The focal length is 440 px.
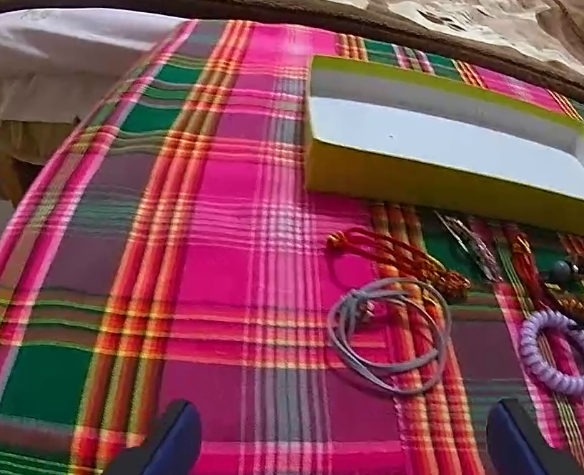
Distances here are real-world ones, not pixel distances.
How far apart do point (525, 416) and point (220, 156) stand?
22.5cm

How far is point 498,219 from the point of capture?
264 millimetres

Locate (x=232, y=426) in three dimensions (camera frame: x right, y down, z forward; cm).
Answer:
(-2.3, 6.8, 15.0)

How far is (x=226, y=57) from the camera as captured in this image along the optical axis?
15.25 inches

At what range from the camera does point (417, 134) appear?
0.324m

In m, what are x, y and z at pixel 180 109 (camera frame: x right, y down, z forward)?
(-0.082, -0.094, 0.306)

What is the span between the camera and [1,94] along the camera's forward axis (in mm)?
547

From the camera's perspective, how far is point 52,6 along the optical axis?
1.793ft

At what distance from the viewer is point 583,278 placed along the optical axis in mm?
238

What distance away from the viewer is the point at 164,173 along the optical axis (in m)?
0.249

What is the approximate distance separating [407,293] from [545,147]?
0.271 m

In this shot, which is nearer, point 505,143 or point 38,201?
point 38,201

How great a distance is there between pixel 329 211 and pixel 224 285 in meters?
0.078

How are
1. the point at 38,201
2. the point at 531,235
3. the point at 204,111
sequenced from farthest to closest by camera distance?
the point at 204,111 > the point at 531,235 > the point at 38,201

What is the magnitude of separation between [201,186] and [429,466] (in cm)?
18.4

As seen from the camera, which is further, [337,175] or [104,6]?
[104,6]

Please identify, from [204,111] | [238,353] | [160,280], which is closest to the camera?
[238,353]

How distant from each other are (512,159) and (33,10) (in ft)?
2.260

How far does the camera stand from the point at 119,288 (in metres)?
0.187

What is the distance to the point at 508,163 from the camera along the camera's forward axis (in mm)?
320

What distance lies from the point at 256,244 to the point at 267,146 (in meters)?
0.091

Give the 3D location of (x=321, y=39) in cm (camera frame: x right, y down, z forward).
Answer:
(2.7, -22.1, 45.5)

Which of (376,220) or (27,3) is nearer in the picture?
(376,220)
